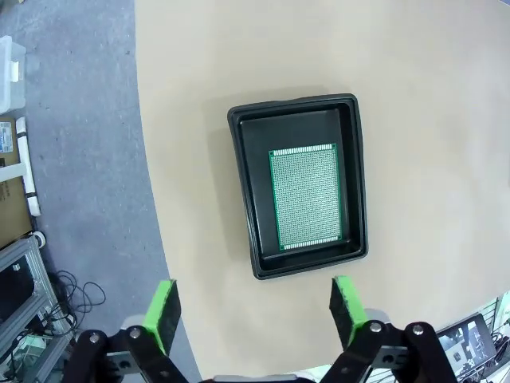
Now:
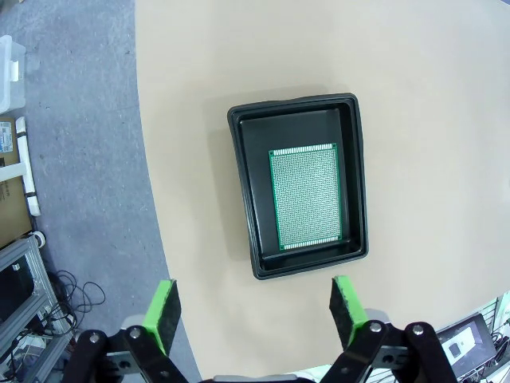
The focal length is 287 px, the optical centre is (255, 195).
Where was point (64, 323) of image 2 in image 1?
[64, 323]
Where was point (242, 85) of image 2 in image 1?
[242, 86]
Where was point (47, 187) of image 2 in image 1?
[47, 188]
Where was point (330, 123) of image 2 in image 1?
[329, 123]
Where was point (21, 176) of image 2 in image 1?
[21, 177]
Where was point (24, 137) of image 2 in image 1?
[24, 137]
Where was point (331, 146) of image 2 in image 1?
[330, 146]
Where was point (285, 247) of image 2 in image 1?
[285, 247]
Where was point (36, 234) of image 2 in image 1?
[36, 234]
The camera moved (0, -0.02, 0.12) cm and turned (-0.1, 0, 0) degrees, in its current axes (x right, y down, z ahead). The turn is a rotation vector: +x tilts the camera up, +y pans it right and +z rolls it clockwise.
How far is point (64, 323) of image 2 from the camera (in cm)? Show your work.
Match in image 1: (64, 323)
Lens distortion: too large to triangulate
Depth ≈ 114.7 cm
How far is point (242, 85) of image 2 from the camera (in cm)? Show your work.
Match in image 1: (242, 86)
Lens distortion: small
Without the rotation = (242, 86) rotated by (0.1, 0, 0) degrees = (242, 85)
Parallax in x = 242 − 242 = 0 px, too small to triangulate
Depth ≈ 29.4 cm
